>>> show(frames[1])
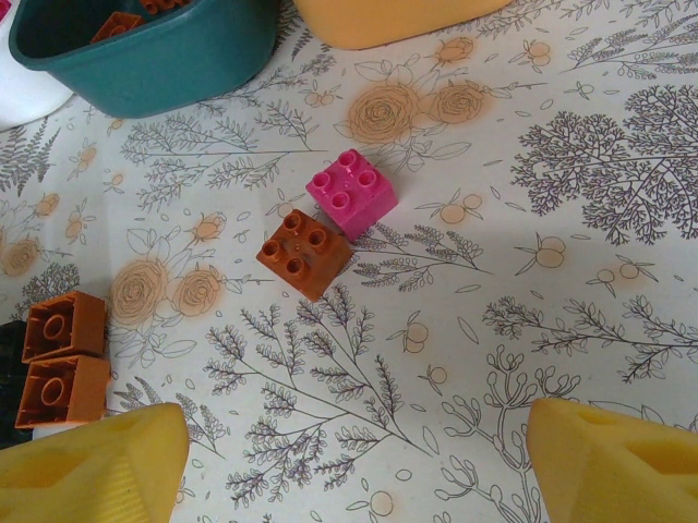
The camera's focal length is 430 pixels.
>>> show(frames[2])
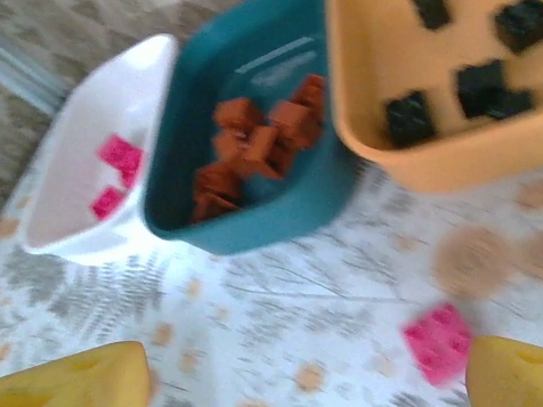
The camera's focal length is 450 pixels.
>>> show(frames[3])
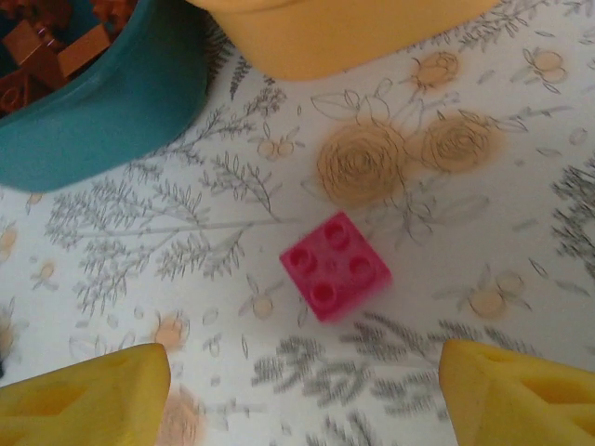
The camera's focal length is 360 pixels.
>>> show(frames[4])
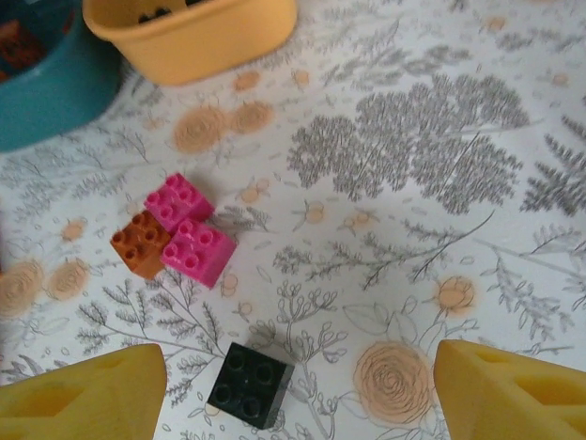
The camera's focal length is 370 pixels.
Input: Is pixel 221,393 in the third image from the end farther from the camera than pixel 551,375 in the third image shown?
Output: yes
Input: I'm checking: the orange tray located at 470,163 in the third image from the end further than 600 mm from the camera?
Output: no
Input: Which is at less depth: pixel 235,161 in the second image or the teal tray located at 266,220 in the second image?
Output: the teal tray located at 266,220 in the second image
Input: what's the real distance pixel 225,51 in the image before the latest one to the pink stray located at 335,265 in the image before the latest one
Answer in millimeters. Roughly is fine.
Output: around 150 mm
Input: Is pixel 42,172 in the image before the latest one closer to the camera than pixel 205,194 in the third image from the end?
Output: yes
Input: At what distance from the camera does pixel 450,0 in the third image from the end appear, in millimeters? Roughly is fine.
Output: around 359 mm
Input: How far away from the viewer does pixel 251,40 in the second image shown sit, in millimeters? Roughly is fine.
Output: around 445 mm
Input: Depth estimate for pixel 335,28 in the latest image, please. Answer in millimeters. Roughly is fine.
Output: around 300 mm
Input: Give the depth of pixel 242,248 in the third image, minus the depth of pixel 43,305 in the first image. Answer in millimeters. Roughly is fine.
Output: -55 mm
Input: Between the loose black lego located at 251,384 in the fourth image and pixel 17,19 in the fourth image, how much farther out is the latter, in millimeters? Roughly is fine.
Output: around 228 mm
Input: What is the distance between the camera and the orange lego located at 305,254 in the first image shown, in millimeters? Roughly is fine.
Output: around 197 mm
